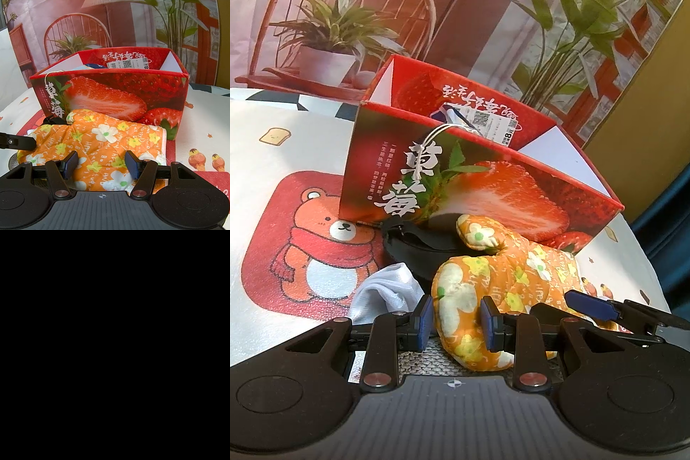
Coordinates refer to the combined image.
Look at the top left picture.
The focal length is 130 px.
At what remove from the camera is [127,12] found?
17.34 inches

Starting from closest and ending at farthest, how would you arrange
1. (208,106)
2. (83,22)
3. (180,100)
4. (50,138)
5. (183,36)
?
(50,138)
(180,100)
(208,106)
(183,36)
(83,22)

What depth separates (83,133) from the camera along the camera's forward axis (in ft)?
0.548

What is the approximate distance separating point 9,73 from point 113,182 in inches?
49.62

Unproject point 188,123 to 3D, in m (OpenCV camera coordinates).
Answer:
(0.166, 0.016, 0.264)

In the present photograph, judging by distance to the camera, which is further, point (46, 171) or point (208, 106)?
point (208, 106)

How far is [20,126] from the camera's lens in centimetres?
32.0

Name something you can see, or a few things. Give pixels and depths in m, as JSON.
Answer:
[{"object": "price tag", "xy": [128, 64], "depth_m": 0.390}, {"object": "mitt", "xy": [100, 141], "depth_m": 0.159}, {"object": "box", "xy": [112, 92], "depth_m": 0.207}]

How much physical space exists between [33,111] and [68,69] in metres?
0.180

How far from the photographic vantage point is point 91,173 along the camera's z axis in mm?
128

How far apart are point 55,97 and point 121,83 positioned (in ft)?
0.478

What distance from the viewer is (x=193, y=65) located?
487 mm

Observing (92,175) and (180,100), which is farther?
(180,100)

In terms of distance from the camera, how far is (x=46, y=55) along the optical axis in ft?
2.200

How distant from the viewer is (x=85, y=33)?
546 millimetres

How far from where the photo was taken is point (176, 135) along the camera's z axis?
0.732 feet

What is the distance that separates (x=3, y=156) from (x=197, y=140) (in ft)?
1.449

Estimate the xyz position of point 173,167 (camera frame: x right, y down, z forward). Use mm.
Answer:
(42, 35, 80)
